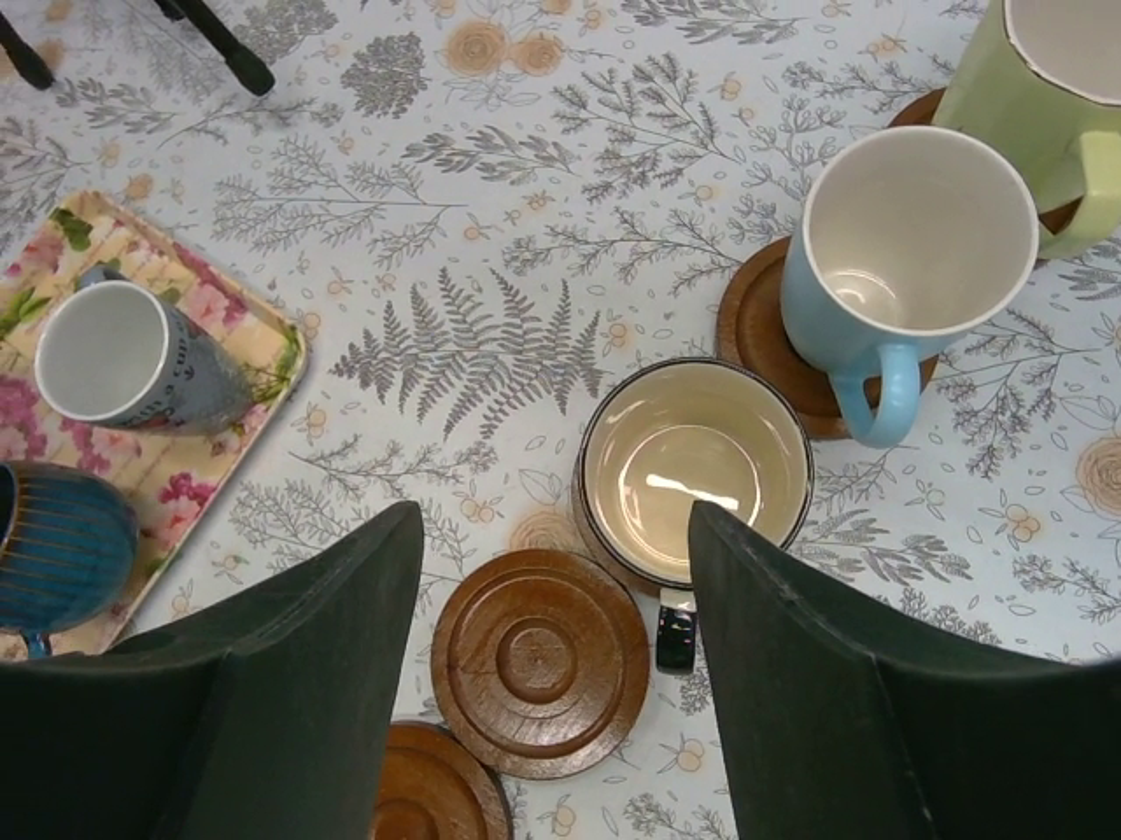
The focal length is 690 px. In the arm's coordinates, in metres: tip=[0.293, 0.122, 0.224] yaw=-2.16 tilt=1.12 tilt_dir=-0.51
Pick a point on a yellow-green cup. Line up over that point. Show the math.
Yellow-green cup: pixel (1034, 91)
Spot straight below the gripper: (607, 550)
Gap right in the picture ≈ 0.162 m
Gap up in the picture ≈ 0.164 m
Picture right, in the arm's axes = (cos(yaw), sin(yaw)) = (cos(-2.16), sin(-2.16)) = (-0.556, -0.831)
Picture up, in the arm's axes = (-sin(yaw), cos(yaw)) = (0.831, -0.556)
Move = gap right · picture right + gap up · picture up = 0.162 · (-0.556, -0.831) + 0.164 · (0.831, -0.556) = (0.046, -0.226) m
Goal = tip + move = (0.293, 0.122) + (0.046, -0.226) = (0.339, -0.104) m
Distance to move = √(0.046² + (-0.226)²) = 0.231 m
Already lined up (within 0.02 m)? 0.231 ≥ 0.02, so no
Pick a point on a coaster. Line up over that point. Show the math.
Coaster: pixel (538, 646)
Spot straight below the gripper: (607, 550)
Gap right in the picture ≈ -0.043 m
Gap up in the picture ≈ -0.042 m
Picture right, in the arm's axes = (cos(yaw), sin(yaw)) = (cos(-2.16), sin(-2.16)) = (-0.556, -0.831)
Picture up, in the arm's axes = (-sin(yaw), cos(yaw)) = (0.831, -0.556)
Move = gap right · picture right + gap up · picture up = -0.043 · (-0.556, -0.831) + (-0.042) · (0.831, -0.556) = (-0.011, 0.059) m
Goal = tip + move = (0.293, 0.122) + (-0.011, 0.059) = (0.282, 0.181) m
Distance to move = √((-0.011)² + 0.059²) = 0.060 m
Already lined up (within 0.02 m)? 0.060 ≥ 0.02, so no
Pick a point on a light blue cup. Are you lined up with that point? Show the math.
Light blue cup: pixel (916, 237)
Spot straight below the gripper: (607, 550)
Gap right in the picture ≈ 0.135 m
Gap up in the picture ≈ 0.136 m
Picture right, in the arm's axes = (cos(yaw), sin(yaw)) = (cos(-2.16), sin(-2.16)) = (-0.556, -0.831)
Picture up, in the arm's axes = (-sin(yaw), cos(yaw)) = (0.831, -0.556)
Move = gap right · picture right + gap up · picture up = 0.135 · (-0.556, -0.831) + 0.136 · (0.831, -0.556) = (0.038, -0.188) m
Goal = tip + move = (0.293, 0.122) + (0.038, -0.188) = (0.331, -0.066) m
Distance to move = √(0.038² + (-0.188)²) = 0.192 m
Lined up (within 0.02 m)? 0.192 ≥ 0.02, so no
